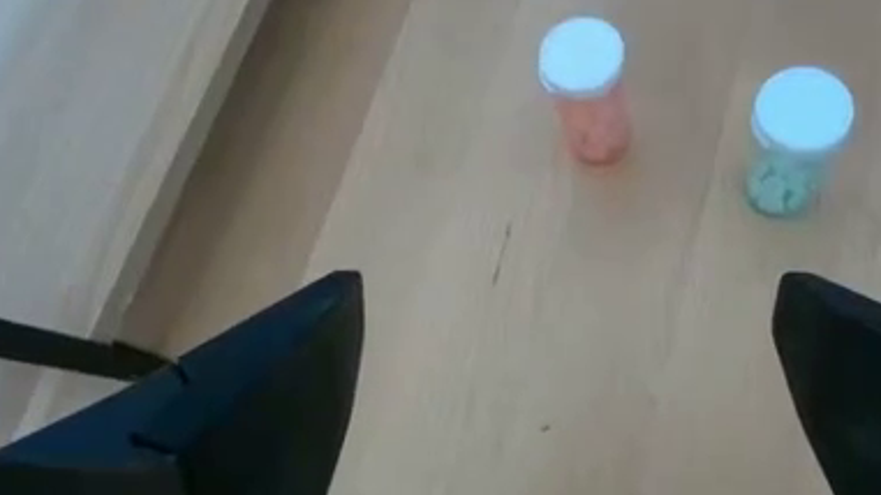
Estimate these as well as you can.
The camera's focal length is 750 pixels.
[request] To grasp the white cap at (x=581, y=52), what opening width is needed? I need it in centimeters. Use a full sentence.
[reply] The estimated width of the white cap at (x=581, y=52) is 2.6 cm.
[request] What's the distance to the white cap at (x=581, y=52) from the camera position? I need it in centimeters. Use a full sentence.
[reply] The depth of the white cap at (x=581, y=52) is 23.2 cm.
